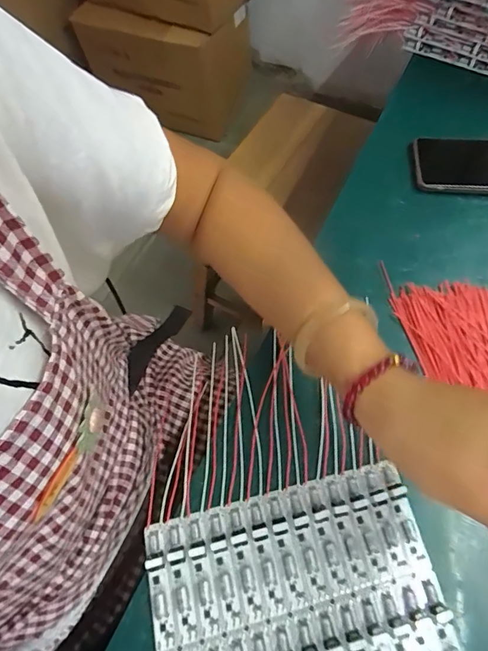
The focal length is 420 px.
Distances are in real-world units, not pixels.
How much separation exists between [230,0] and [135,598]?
1394 mm

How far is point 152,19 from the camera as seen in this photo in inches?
46.68

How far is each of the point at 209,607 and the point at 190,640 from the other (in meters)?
0.02

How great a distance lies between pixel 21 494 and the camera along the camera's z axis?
8.88 inches

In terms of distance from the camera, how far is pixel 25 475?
22.2 cm

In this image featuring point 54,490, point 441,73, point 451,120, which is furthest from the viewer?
point 441,73

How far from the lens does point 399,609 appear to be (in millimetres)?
294

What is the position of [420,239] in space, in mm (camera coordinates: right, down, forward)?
(180, -88, 410)

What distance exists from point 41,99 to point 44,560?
28.1cm

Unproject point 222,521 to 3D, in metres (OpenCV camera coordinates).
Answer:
(-0.014, 0.141, 0.322)

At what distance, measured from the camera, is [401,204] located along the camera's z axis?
0.43 m

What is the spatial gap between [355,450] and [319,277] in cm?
14.8

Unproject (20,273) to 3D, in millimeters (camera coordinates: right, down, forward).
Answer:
(-109, -27, 211)

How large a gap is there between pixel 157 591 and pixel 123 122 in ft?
1.02

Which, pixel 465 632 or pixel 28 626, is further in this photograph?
pixel 28 626

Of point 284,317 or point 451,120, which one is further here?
point 451,120

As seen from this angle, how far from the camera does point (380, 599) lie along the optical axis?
0.30 metres

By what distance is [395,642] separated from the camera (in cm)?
28.6

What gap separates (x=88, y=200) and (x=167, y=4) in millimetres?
1219

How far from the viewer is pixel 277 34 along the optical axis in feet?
4.55

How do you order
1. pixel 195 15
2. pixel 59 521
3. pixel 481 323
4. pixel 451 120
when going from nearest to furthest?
pixel 59 521
pixel 481 323
pixel 451 120
pixel 195 15

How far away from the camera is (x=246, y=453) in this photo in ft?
1.13

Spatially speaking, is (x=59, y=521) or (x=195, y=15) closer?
(x=59, y=521)
